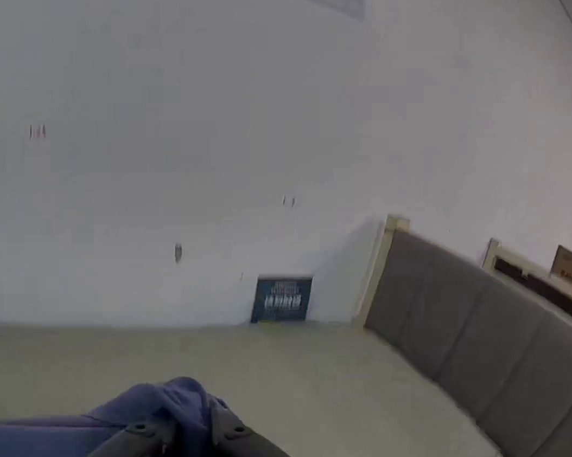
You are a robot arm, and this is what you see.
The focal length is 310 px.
[request] What's the depth of the point at x=332, y=215 in this frame? (Unit: millimeters) Return JSON.
[reply] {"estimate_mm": 837}
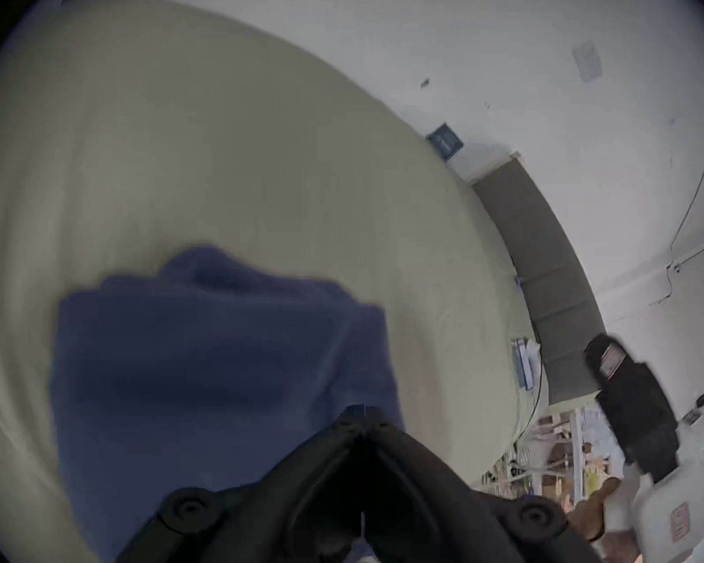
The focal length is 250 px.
[request] What's the depth of the point at x=206, y=188 in this frame? (Unit: millimeters) Return JSON.
[reply] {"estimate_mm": 168}
